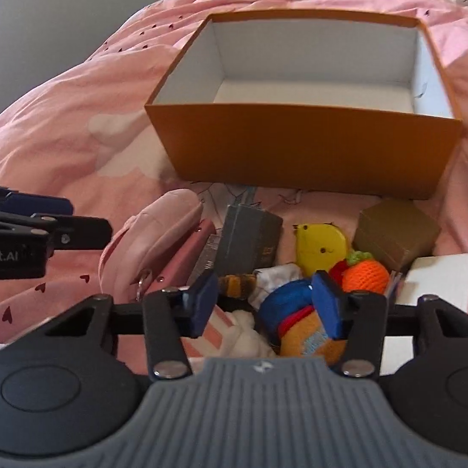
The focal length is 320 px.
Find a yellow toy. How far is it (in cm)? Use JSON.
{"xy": [321, 244], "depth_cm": 29.8}
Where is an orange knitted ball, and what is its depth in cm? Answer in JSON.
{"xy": [368, 274], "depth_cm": 23.8}
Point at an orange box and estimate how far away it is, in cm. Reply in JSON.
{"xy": [222, 113], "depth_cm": 27.3}
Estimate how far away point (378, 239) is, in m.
0.265
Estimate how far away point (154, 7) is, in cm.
68.8
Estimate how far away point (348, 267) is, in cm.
25.6
